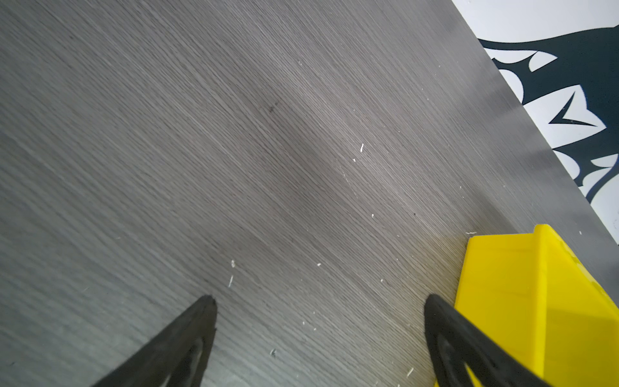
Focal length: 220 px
Distance from camera to the spot at pixel (x=196, y=210): does it exceed 0.12 m? Reply YES or NO.
YES
I want to know how far the spot at pixel (x=229, y=358) is from the camera. Tell me briefly.
Measured from the camera, the spot at pixel (x=229, y=358) is 0.143 m away.
Check: the spot at pixel (x=530, y=308) nearer than 0.4 m to camera? Reply YES or NO.
YES
What distance separates the spot at pixel (x=152, y=347) from the camera? Tell me briefly.
From the lens, the spot at pixel (x=152, y=347) is about 0.065 m away.
camera to the spot at pixel (x=506, y=358) distance pls
Tell me briefly.
Along the camera's viewing axis, the spot at pixel (x=506, y=358) is 0.061 m out.
depth of the spot at pixel (x=378, y=101)
Tell me briefly.
The depth of the spot at pixel (x=378, y=101) is 0.256 m.
please estimate depth for the spot at pixel (x=498, y=211)
Tell me briefly.
The spot at pixel (x=498, y=211) is at a depth of 0.320 m.
